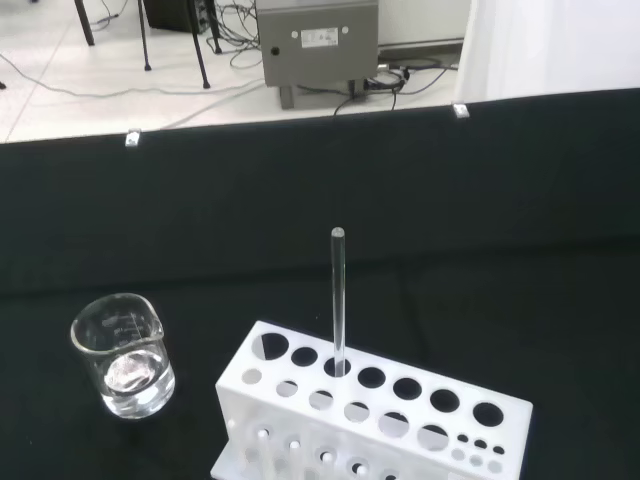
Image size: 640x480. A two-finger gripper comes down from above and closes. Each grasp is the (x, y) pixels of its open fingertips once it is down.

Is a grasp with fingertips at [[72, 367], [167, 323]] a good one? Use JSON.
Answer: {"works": true}

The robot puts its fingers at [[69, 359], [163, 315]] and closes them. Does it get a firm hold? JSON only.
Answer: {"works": true}

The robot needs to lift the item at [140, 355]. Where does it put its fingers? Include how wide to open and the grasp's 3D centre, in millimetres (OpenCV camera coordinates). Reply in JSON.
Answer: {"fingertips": [[68, 364], [171, 322]], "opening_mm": 89, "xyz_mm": [-175, 89, 532]}

